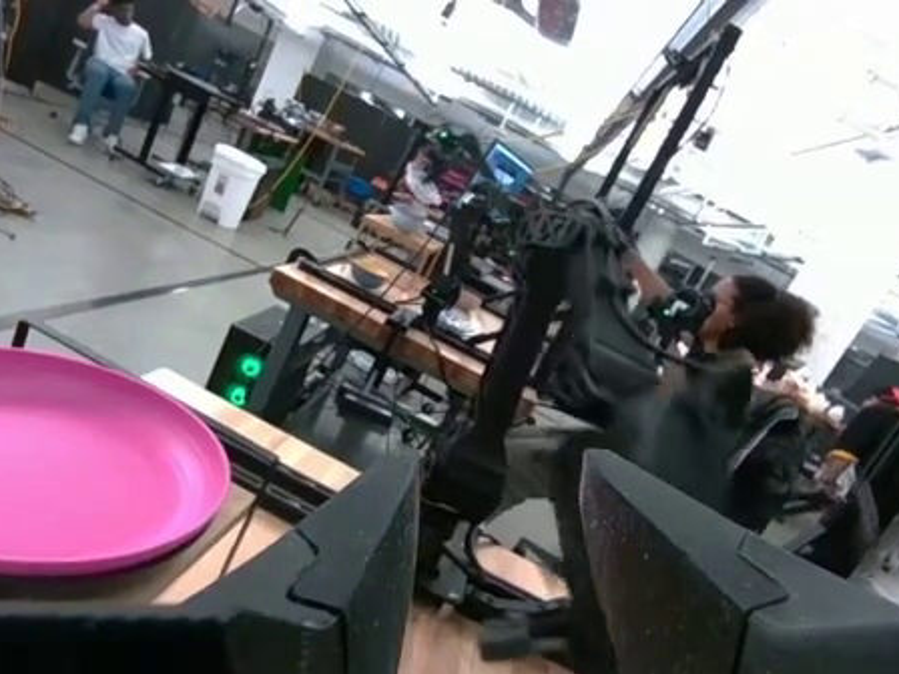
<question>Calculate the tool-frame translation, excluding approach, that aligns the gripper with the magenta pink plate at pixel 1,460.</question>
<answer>246 millimetres left, then 106 millimetres down</answer>
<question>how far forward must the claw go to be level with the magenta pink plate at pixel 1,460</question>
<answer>202 millimetres</answer>
